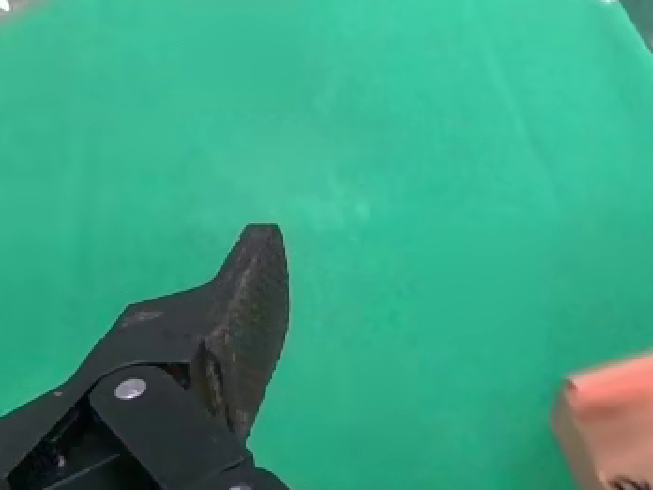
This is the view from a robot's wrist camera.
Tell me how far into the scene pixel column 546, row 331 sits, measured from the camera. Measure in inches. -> About 19.9 inches from the camera.
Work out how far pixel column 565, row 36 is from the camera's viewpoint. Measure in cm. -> Approximately 71.2 centimeters.
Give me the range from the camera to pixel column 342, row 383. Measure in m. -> The depth is 0.489 meters.
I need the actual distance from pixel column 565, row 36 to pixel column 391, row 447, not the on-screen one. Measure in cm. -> I get 43.2 centimeters.
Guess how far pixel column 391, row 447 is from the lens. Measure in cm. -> Pixel column 391, row 447 sits about 45.9 centimeters away.
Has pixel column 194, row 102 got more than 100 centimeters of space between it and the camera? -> No.
